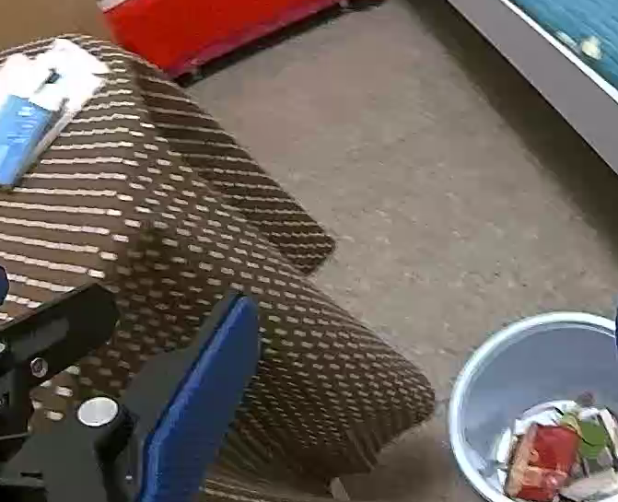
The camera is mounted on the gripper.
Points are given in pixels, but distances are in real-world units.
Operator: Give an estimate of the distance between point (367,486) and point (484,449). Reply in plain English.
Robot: approx 7.9in
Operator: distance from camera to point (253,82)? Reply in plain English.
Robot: That's 61.8in.
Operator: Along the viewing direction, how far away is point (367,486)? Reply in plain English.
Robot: 33.1in or so.
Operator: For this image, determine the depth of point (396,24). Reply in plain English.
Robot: About 59.3in.
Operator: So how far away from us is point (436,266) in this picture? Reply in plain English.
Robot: 40.2in from the camera.
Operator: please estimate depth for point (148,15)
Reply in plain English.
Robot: I'd estimate 56.9in.
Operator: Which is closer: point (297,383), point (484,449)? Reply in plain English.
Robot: I'd say point (297,383).
